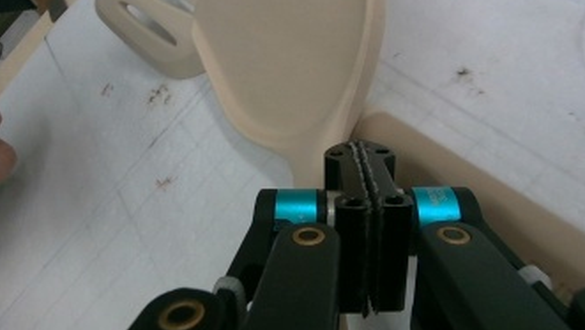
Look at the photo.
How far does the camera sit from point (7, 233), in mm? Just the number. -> 238
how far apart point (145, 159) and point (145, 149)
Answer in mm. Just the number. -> 6
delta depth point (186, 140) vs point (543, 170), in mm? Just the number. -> 83
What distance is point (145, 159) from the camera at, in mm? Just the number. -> 197
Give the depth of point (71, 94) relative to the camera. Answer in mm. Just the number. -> 263
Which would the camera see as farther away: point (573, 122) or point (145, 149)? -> point (145, 149)
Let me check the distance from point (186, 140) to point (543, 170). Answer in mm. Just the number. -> 148
